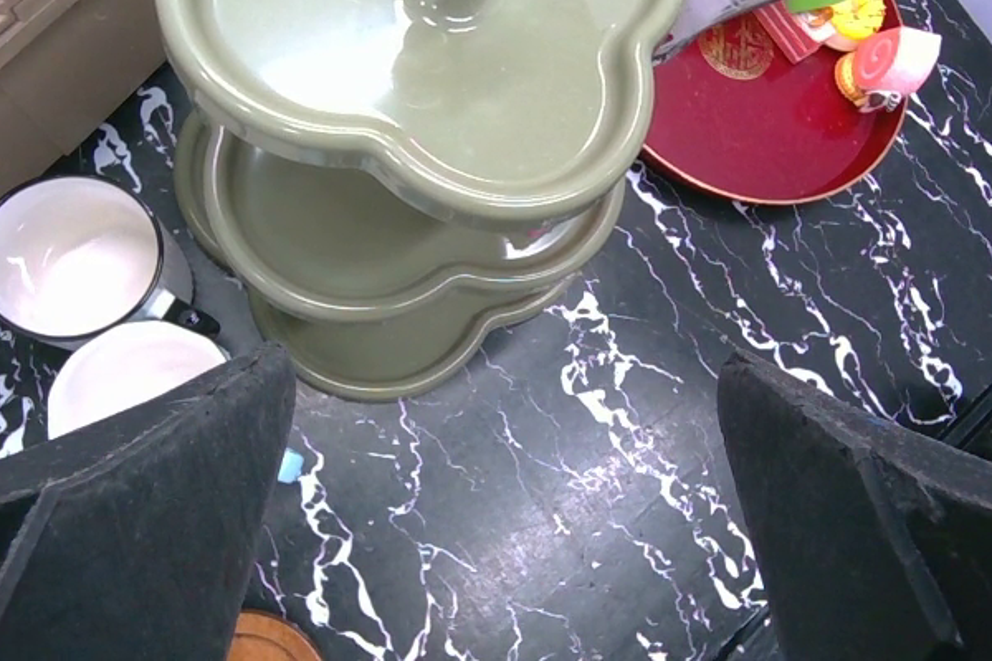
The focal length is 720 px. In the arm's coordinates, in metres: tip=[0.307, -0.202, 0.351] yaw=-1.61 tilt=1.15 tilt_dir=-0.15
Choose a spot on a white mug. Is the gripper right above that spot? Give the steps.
White mug: pixel (144, 356)
Going straight down, the gripper lands at: (382, 426)
Gap right in the picture ≈ -0.123 m
Gap up in the picture ≈ 0.026 m
Picture right, in the arm's axes = (cos(yaw), sin(yaw)) = (cos(-1.61), sin(-1.61)) = (-0.039, -0.999)
Picture up, in the arm's axes = (-sin(yaw), cos(yaw)) = (0.999, -0.039)
Move = gap right * picture right + gap up * picture up = -0.123 * (-0.039, -0.999) + 0.026 * (0.999, -0.039) = (0.031, 0.122) m
Goal = tip + move = (0.307, -0.202) + (0.031, 0.122) = (0.338, -0.080) m
Distance to move = sqrt(0.031^2 + 0.122^2) = 0.126 m
Lined up (within 0.02 m)? 0.126 >= 0.02, so no
